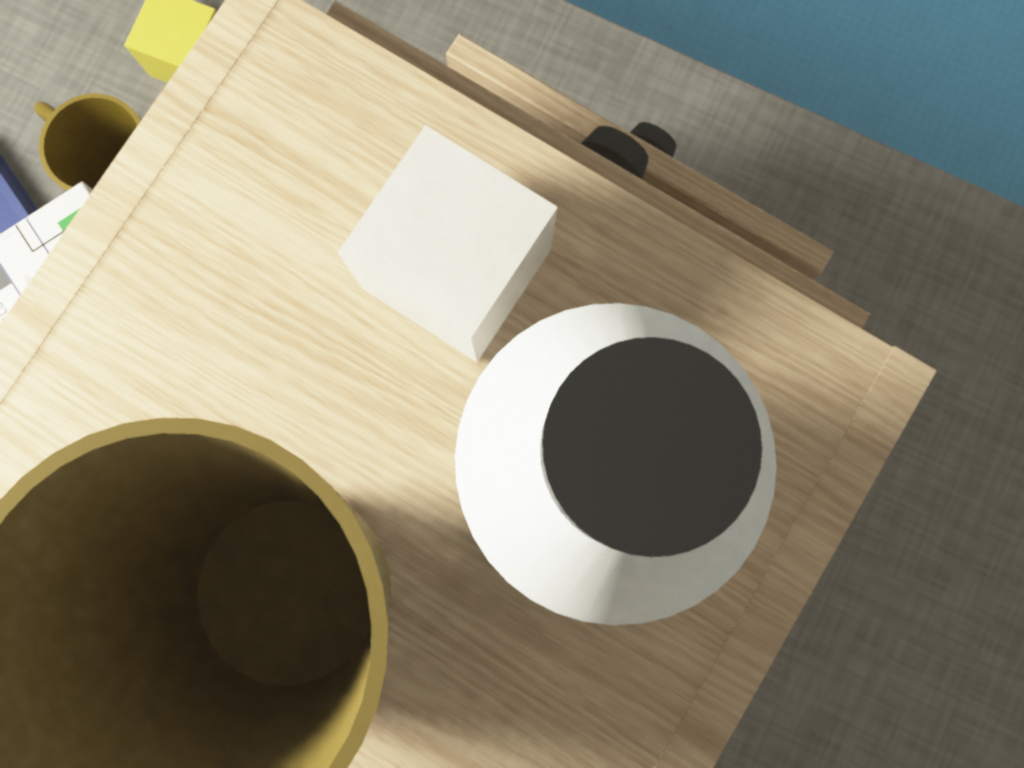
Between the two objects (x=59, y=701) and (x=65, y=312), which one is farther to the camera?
(x=65, y=312)

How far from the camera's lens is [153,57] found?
655 mm

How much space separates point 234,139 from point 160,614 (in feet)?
0.47

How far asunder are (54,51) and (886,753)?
789mm

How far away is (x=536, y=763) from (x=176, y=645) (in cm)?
10.4

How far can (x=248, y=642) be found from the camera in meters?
0.26

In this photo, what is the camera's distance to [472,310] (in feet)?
0.78

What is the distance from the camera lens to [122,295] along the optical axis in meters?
0.28

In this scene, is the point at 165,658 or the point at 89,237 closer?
the point at 165,658

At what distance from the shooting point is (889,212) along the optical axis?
2.256 ft

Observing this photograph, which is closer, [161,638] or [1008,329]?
[161,638]

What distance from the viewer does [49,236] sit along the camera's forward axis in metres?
0.45

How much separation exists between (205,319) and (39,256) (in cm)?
22.6

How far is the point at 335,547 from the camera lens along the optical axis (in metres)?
0.27

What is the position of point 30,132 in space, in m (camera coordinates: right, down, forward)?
(-0.360, -0.188, 0.696)

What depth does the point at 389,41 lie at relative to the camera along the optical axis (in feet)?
1.01

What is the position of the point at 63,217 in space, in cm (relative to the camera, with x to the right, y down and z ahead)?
(-21.9, -8.1, 45.5)

